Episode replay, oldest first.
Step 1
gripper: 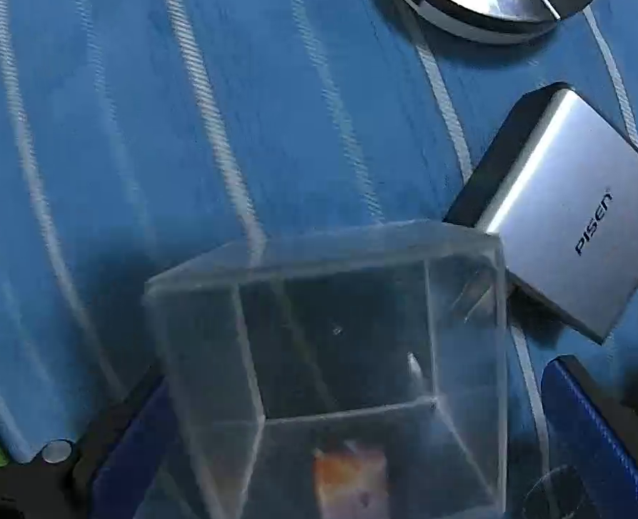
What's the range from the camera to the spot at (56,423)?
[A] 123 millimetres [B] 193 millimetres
A
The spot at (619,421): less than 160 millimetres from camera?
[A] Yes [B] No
A
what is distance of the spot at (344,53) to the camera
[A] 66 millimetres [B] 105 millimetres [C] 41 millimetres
B
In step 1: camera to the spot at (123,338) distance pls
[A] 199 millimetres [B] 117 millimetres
B
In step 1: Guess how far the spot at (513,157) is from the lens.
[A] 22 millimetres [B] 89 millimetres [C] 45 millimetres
B
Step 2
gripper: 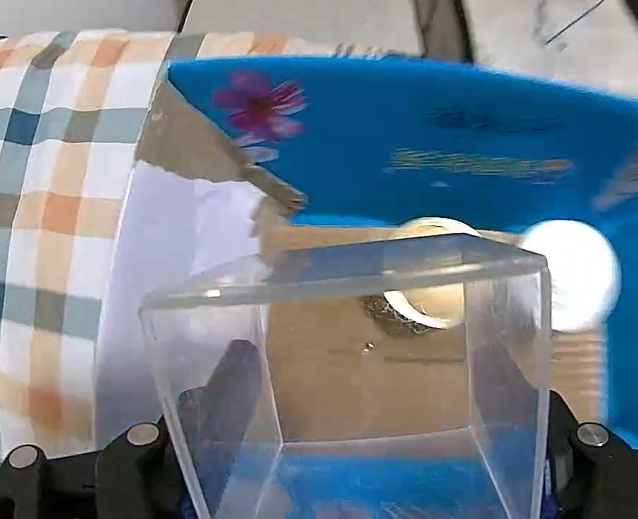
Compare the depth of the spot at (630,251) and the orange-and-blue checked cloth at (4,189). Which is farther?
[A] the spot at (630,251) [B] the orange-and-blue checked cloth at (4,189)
B
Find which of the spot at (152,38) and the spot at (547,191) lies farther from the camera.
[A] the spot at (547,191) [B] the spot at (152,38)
B
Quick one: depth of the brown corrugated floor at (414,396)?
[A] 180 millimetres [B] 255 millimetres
B
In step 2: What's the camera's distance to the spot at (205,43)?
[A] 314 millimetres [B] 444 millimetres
A
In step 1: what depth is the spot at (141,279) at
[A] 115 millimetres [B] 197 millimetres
A
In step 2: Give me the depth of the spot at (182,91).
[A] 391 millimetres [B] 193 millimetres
B
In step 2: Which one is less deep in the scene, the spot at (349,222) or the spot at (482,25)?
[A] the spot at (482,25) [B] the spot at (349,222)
B
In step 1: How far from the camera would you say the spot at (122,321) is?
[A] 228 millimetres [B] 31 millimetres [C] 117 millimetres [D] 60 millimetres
C
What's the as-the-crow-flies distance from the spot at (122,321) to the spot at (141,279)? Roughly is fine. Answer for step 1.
15 millimetres
